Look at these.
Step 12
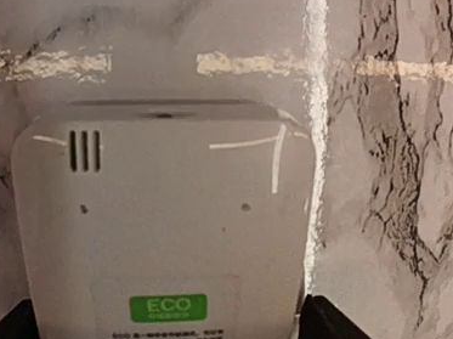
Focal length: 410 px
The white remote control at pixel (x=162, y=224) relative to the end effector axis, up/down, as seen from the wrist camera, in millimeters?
38 mm up

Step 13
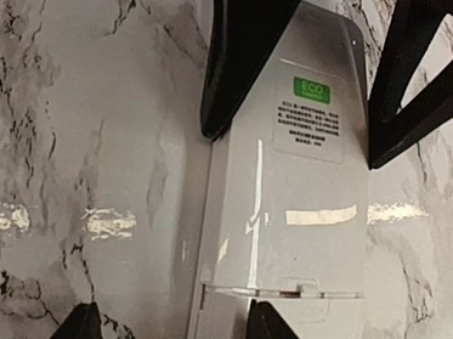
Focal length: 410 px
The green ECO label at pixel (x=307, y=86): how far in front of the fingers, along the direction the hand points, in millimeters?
59 mm

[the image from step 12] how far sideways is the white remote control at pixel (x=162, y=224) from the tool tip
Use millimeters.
2 mm to the left

